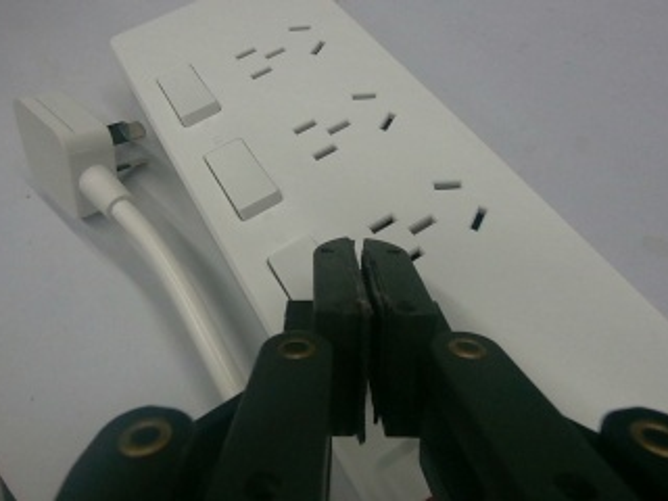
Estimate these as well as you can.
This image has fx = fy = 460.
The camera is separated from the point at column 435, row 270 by 12.1cm.
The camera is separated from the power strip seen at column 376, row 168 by 13.6cm.
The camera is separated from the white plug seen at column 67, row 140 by 13.4cm.
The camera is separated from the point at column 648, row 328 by 11.2cm.
